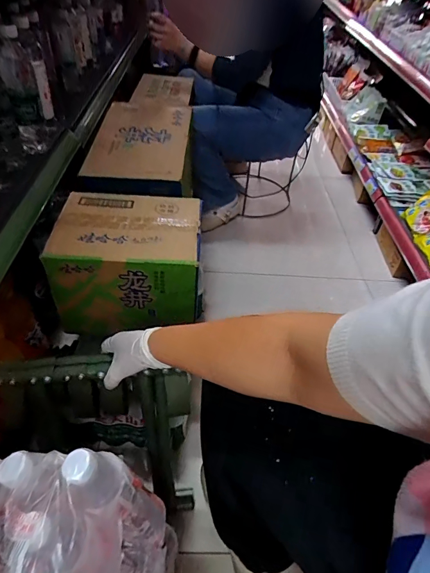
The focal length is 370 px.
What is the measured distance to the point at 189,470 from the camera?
82.8cm

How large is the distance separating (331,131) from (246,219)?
939 mm

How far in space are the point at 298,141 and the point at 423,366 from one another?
127.8 centimetres

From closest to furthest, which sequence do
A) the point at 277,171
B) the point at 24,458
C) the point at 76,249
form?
1. the point at 24,458
2. the point at 76,249
3. the point at 277,171

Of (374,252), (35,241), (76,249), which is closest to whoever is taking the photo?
(76,249)

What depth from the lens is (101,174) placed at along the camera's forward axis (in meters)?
0.793

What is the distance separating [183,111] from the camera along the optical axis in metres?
0.936

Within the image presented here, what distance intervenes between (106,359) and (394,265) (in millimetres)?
1137

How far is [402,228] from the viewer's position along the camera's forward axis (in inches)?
49.12

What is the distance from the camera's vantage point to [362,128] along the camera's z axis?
189.3 cm

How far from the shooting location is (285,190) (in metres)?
1.503

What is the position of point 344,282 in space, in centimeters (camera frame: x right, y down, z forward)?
(45.3, -1.5, 130.2)

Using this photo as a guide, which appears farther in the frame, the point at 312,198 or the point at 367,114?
the point at 367,114

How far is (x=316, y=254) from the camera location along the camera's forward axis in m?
1.469

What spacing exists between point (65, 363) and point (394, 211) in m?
1.246

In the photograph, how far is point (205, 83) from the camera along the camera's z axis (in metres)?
1.110

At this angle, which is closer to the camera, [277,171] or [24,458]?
[24,458]

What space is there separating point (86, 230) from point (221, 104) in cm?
70.7

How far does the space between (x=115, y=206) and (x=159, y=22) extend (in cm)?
51.6

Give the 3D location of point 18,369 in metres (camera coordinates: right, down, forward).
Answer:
(-0.292, 0.124, 0.552)

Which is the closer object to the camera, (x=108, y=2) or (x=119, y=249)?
(x=119, y=249)

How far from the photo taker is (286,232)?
1.639 metres

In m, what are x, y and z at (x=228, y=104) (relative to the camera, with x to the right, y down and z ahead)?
(0.040, -0.560, 1.140)
